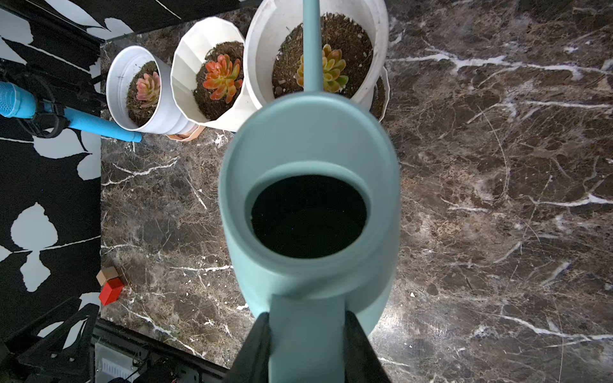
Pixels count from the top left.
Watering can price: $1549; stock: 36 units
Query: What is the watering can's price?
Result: The watering can costs $1549.
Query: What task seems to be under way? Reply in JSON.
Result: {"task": "watering potted succulents"}
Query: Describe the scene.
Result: A gripper holds a muted blue-green watering can by its handle over a dark marbled surface. Three small succulents in white pots stand in a row beyond it. A bright blue object and some small blocks are off to the left.
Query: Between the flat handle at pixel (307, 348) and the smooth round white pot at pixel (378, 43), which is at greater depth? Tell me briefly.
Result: It would be the smooth round white pot.
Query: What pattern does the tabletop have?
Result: It has a dark brown-grey marble pattern with white veins.
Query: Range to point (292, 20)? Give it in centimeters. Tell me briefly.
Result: Its depth is about 28.1 cm.
